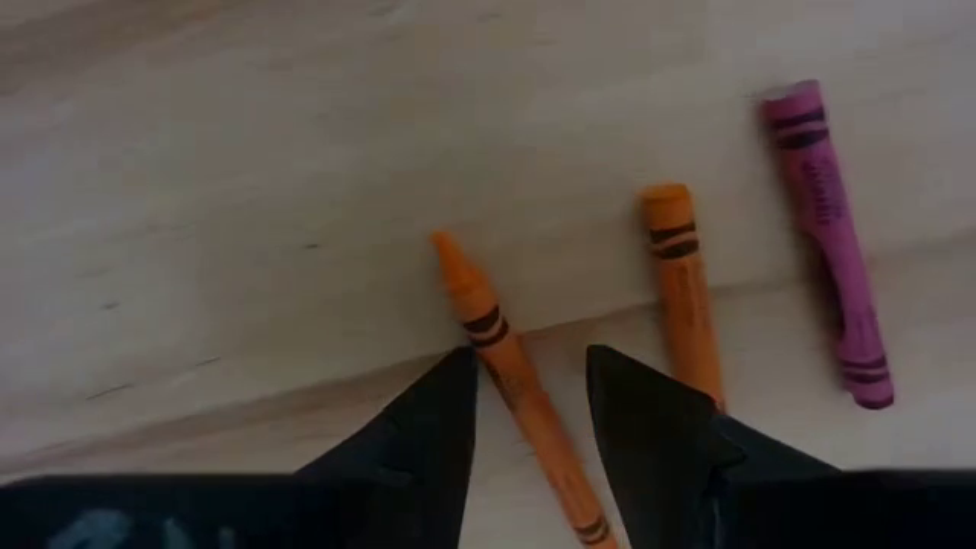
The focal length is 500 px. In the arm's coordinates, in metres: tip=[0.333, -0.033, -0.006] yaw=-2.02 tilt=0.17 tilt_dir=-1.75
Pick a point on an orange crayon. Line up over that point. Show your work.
Orange crayon: at (496, 343)
Spot straight below the gripper: (537, 365)
Offset right in the picture ≈ -0.010 m
Offset up in the picture ≈ 0.009 m
Picture right, in the arm's axes = (cos(yaw), sin(yaw)) = (cos(-2.02), sin(-2.02)) = (-0.434, -0.901)
Picture up, in the arm's axes = (-sin(yaw), cos(yaw)) = (0.901, -0.434)
Move = offset right × picture right + offset up × picture up = -0.010 × (-0.434, -0.901) + 0.009 × (0.901, -0.434) = (0.012, 0.005) m
Goal = tip + move = (0.333, -0.033) + (0.012, 0.005) = (0.345, -0.028) m
Distance to move = √(0.012² + 0.005²) = 0.013 m
Lined up before the move (within 0.02 m)? 0.013 < 0.02, so yes
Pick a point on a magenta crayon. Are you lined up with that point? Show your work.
Magenta crayon: at (827, 243)
Spot straight below the gripper: (537, 365)
Offset right in the picture ≈ 0.059 m
Offset up in the picture ≈ 0.028 m
Picture right, in the arm's axes = (cos(yaw), sin(yaw)) = (cos(-2.02), sin(-2.02)) = (-0.434, -0.901)
Picture up, in the arm's axes = (-sin(yaw), cos(yaw)) = (0.901, -0.434)
Move = offset right × picture right + offset up × picture up = 0.059 × (-0.434, -0.901) + 0.028 × (0.901, -0.434) = (0.000, -0.065) m
Goal = tip + move = (0.333, -0.033) + (0.000, -0.065) = (0.333, -0.098) m
Distance to move = √(0.000² + (-0.065)²) = 0.065 m
Lined up (within 0.02 m)? 0.065 ≥ 0.02, so no
